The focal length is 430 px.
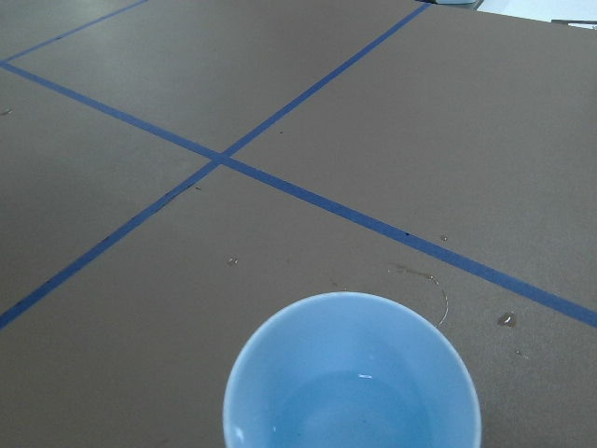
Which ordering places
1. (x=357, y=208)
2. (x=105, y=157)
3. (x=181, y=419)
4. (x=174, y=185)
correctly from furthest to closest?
(x=105, y=157) > (x=174, y=185) > (x=357, y=208) > (x=181, y=419)

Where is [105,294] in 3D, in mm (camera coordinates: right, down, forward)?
(-122, 46, 272)

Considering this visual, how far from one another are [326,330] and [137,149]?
0.940 feet

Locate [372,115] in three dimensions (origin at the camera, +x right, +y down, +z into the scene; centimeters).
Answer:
(6.7, -9.8, 39.2)

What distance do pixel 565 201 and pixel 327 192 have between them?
6.49 inches

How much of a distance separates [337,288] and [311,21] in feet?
1.399

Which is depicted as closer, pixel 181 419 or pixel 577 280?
pixel 181 419

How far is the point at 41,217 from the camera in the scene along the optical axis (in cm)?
33.0

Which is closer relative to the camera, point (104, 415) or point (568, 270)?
point (104, 415)

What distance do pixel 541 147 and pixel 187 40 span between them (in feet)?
1.411

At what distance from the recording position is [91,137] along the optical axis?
0.404 m

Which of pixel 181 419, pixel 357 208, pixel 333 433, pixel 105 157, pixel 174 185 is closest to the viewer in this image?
pixel 333 433

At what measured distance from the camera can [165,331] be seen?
249 millimetres

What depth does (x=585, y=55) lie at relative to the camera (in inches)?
17.34

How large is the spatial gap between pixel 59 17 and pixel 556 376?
0.765 m

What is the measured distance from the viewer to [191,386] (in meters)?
0.224

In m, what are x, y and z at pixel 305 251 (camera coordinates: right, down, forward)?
(0.004, 0.019, 0.283)

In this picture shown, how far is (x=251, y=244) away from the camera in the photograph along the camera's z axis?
29.2cm

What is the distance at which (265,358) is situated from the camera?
15.7cm

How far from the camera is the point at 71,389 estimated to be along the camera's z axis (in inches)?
9.00

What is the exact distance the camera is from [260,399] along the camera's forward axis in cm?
16.3

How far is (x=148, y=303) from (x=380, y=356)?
0.155 meters

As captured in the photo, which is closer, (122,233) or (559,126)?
(122,233)
